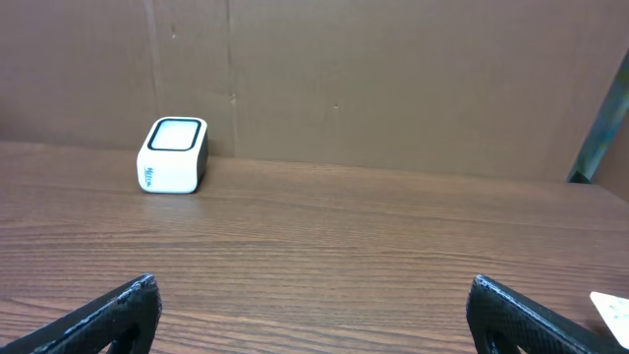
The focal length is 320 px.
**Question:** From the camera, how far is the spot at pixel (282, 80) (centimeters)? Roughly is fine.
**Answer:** 58 centimeters

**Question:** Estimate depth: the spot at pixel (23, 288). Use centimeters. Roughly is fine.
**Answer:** 31 centimeters

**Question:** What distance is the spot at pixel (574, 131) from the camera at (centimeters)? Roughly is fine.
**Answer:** 59 centimeters

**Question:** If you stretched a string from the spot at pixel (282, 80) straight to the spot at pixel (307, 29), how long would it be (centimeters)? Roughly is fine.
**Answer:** 10 centimeters

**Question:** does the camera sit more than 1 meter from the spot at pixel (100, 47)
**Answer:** no

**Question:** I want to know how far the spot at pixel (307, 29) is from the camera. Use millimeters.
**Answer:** 543 millimeters

